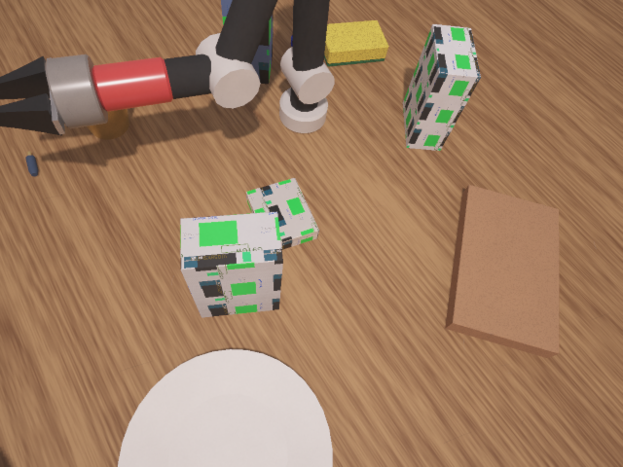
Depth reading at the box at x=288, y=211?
0.618 m
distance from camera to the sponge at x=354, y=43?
0.781 m
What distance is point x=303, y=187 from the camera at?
0.671 m
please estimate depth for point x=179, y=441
0.494 m
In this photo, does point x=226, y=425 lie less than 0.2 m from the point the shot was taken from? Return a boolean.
false
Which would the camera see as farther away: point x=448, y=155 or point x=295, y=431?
point x=448, y=155
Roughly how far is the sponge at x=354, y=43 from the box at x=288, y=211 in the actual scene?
0.363 m
